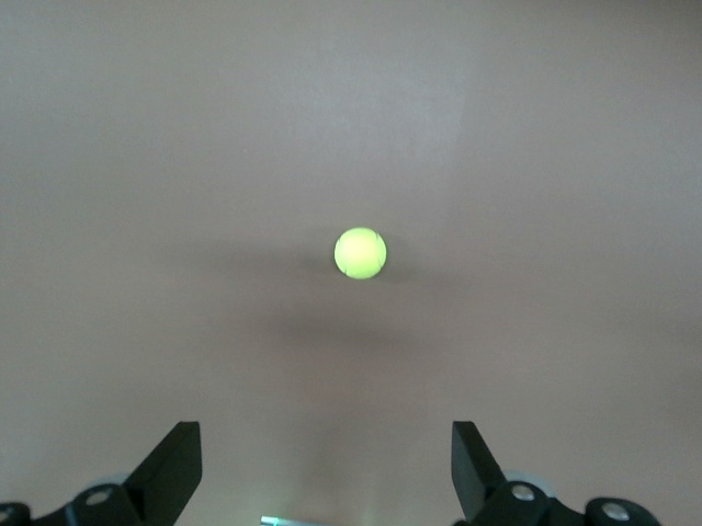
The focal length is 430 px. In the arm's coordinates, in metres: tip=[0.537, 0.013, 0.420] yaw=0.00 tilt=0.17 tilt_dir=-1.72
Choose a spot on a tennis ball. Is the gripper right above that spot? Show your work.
Tennis ball: pixel (359, 251)
Going straight down, the gripper lands at: (353, 244)
Offset right in the image ≈ 0.007 m
Offset up in the image ≈ -0.009 m
Image right, in the arm's axes = (cos(yaw), sin(yaw)) = (cos(0.00), sin(0.00)) = (1.000, 0.000)
Image up, in the arm's axes = (-sin(yaw), cos(yaw)) = (0.000, 1.000)
Move = offset right · image right + offset up · image up = 0.007 · (1.000, 0.000) + (-0.009) · (0.000, 1.000) = (0.007, -0.009) m
Goal = tip + move = (0.537, 0.013) + (0.007, -0.009) = (0.544, 0.004) m
Length of the move = √(0.007² + (-0.009)²) = 0.011 m
Lined up (within 0.02 m)? 0.011 < 0.02, so yes
